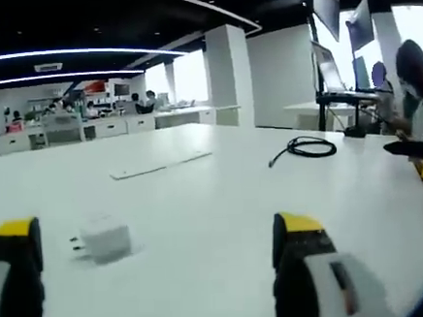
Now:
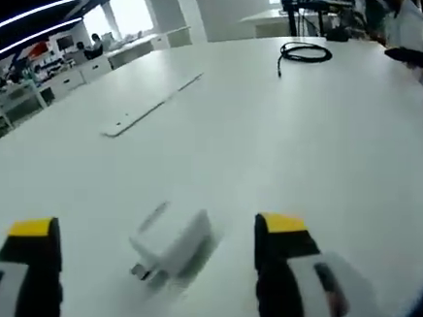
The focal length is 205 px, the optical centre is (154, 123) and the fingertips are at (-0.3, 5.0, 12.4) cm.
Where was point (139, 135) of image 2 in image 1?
[134, 183]
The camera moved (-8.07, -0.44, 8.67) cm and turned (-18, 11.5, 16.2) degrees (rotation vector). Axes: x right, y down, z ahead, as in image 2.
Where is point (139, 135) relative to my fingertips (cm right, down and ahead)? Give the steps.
Match in image 1: (134, 183)
Lens distortion: small
Corrected for the turn = (134, 183) rotated by (18, -11.5, -16.2) degrees = (102, 127)
Shift in x = 102 - 139 = -37 px
Pixels from centre = 102 - 154 = -52 px
Depth = (focal length * move right - pixels from centre * move ahead) / shift = (205 * (-8.07) - (-52) * 8.67) / (-37) = (-1654.35 - (-450.84)) / (-37) = -1203.51 / (-37) = 32.5 cm
Right of the camera = (x - centre x) * depth / focal length = (139 - 154) * 32.5 / 205 = -2.4 cm
Down from the camera = (y - centre y) * depth / focal length = (135 - 123) * 32.5 / 205 = 1.9 cm
From the fingertips = (right, down, depth) - fingertips = (-2.4, 1.9, 32.5) - (-0.3, 5.0, 12.4) = (-2.1, -3.1, 20.1) cm
Would closing now pinch that exact spot? no
